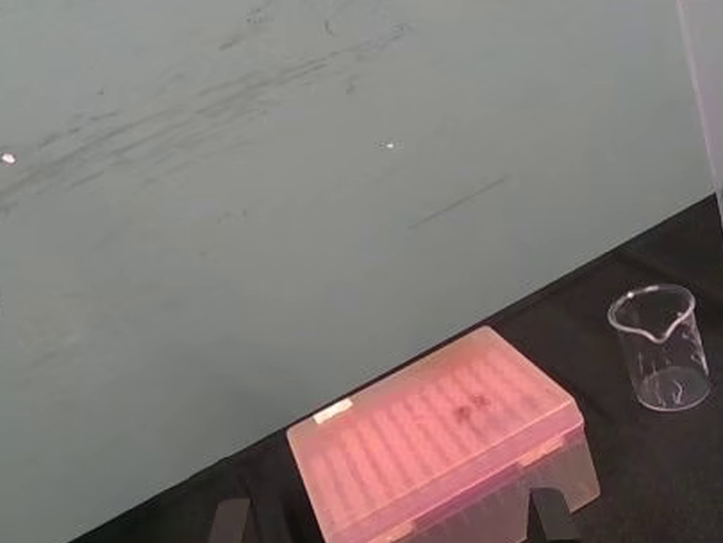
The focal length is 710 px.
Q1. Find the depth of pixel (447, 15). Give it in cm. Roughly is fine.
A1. 64 cm

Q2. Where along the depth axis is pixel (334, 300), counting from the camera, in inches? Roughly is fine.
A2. 28 in

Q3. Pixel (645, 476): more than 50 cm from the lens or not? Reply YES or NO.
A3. NO

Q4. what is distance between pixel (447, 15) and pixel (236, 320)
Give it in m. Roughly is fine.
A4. 0.35 m

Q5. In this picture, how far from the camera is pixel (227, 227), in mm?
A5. 645 mm

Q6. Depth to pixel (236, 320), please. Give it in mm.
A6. 677 mm

